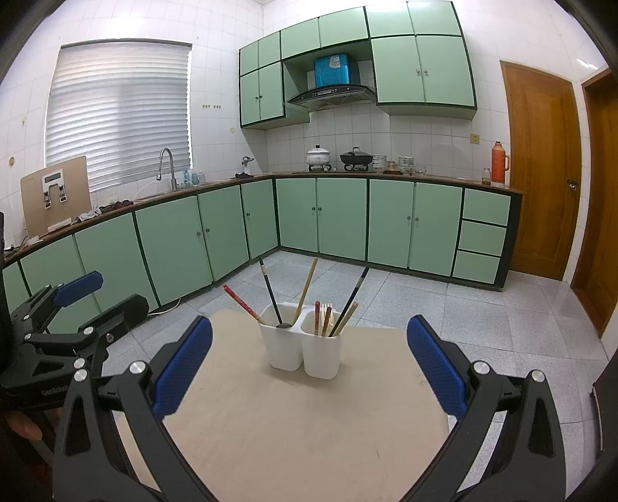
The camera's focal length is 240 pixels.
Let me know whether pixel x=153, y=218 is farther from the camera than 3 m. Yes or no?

No.

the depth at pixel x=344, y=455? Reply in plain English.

Pixel x=344, y=455 lies at roughly 0.26 m from the camera.

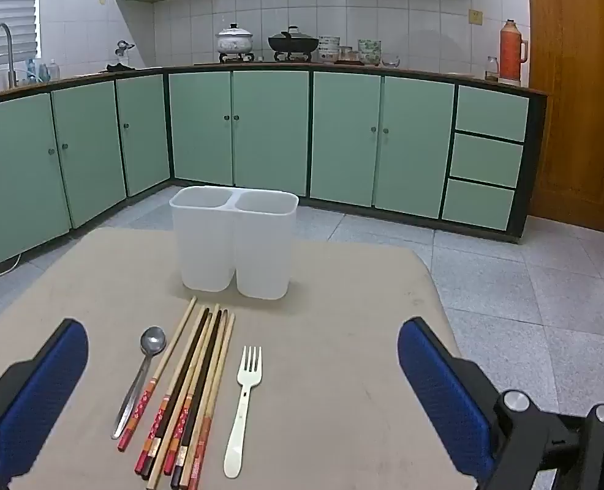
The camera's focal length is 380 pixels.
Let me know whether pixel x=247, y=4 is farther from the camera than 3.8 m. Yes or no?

No.

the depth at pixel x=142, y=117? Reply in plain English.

Pixel x=142, y=117 lies at roughly 1.93 m from the camera.

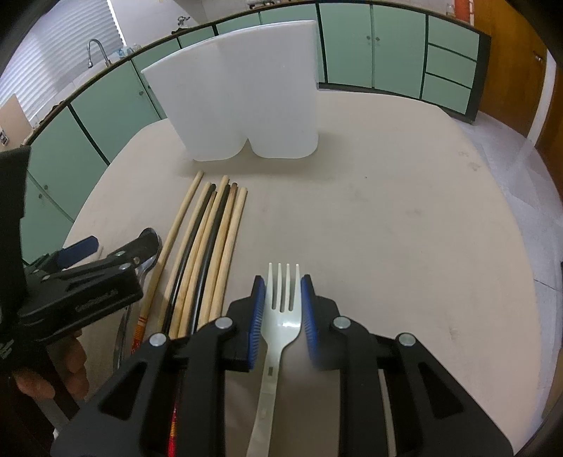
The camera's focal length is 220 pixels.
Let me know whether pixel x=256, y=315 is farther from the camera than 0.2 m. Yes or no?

No.

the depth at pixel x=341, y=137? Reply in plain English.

Pixel x=341, y=137 lies at roughly 0.20 m from the camera.

